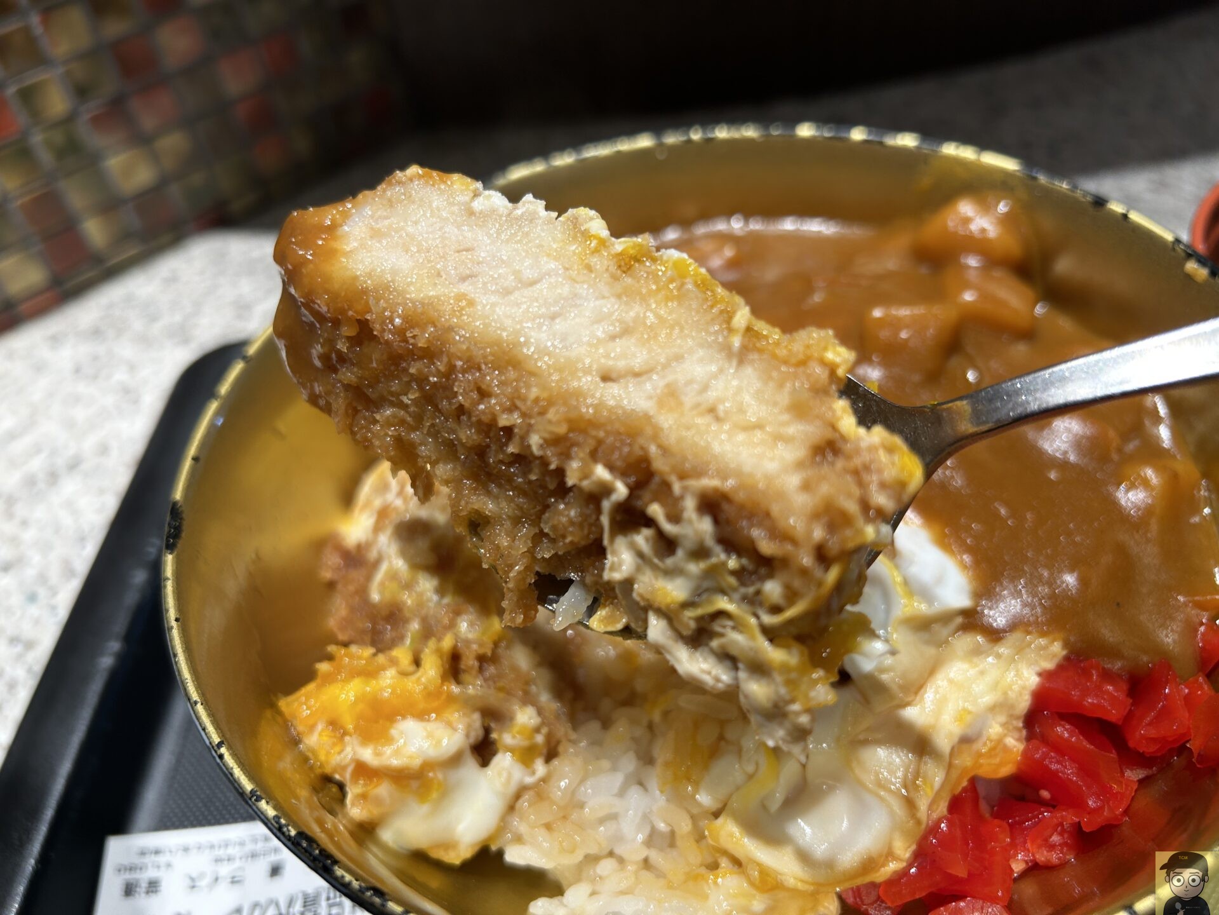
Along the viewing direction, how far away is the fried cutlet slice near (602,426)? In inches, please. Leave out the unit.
4.6
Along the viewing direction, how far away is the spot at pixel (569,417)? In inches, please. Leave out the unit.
4.6
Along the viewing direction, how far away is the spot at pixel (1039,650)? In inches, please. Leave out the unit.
5.6
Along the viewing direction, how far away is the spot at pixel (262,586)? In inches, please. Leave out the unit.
6.1
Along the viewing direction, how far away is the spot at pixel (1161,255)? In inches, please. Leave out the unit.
6.2
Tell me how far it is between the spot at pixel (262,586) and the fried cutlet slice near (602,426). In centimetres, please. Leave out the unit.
6.1
